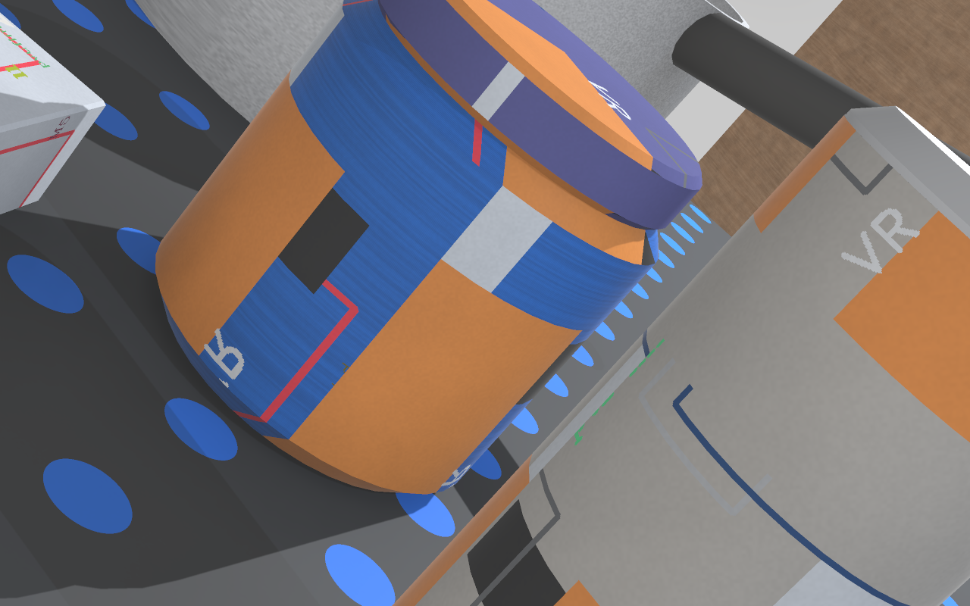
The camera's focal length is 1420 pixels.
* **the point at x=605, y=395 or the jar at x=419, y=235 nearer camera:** the point at x=605, y=395
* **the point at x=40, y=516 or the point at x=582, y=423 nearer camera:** the point at x=582, y=423
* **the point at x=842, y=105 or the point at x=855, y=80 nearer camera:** the point at x=842, y=105
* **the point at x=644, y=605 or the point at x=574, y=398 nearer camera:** the point at x=644, y=605
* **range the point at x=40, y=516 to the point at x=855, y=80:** 532.0 cm
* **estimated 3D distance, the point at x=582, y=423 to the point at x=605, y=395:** 0.5 cm
